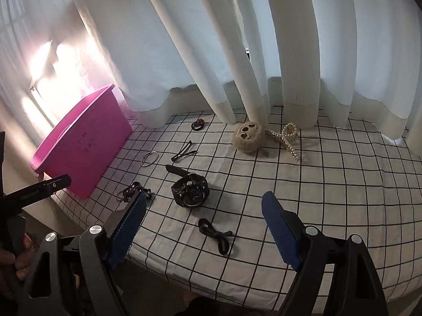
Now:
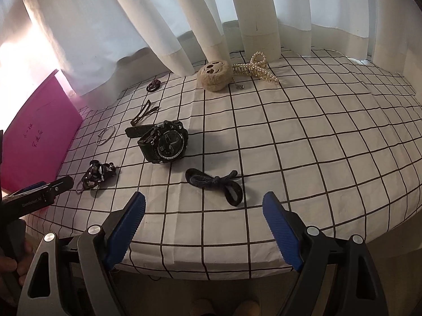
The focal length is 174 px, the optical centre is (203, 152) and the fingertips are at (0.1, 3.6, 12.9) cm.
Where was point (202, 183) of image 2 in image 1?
[206, 233]
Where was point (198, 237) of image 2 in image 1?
[192, 264]
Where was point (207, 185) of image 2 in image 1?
[209, 235]
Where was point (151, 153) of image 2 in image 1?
[179, 200]
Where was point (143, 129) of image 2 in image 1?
[179, 171]
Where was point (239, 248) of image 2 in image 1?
[213, 281]
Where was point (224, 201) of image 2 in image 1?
[216, 248]
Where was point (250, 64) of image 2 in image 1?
[280, 134]
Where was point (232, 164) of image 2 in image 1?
[232, 225]
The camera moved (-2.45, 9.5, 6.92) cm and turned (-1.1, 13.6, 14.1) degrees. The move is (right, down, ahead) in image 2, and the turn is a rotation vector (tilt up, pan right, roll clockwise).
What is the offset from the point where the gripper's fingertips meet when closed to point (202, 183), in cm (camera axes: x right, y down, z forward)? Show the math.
Match in image 1: (206, 233)
Lens distortion: too large to triangulate
Depth ≈ 19.4 cm
Right of the camera = (x − centre x) × depth / focal length = (202 − 203) × 19.4 / 174 = -0.1 cm
Down from the camera = (y − centre y) × depth / focal length = (183 − 152) × 19.4 / 174 = 3.5 cm
From the fingertips = (right, down, depth) − fingertips = (-0.1, 3.5, 19.4) − (0.1, 3.6, 12.9) = (-0.2, -0.1, 6.5) cm
Would the fingertips close on that exact spot? no
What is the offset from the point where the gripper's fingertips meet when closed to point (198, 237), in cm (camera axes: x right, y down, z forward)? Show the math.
Match in image 1: (192, 264)
Lens distortion: too large to triangulate
Depth ≈ 16.9 cm
Right of the camera ≈ -0.5 cm
Down from the camera ≈ 9.0 cm
From the fingertips = (right, down, depth) − fingertips = (-0.5, 9.0, 16.9) − (0.1, 3.6, 12.9) = (-0.6, 5.4, 4.0) cm
Would the fingertips close on that exact spot? no
